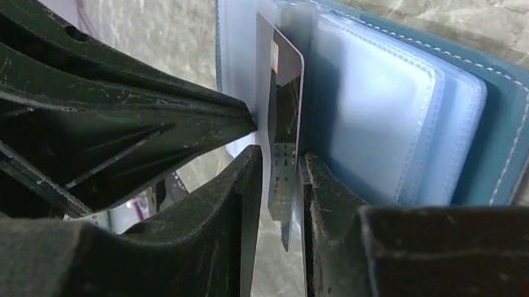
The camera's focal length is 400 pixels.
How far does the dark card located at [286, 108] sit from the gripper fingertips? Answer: 2.0cm.
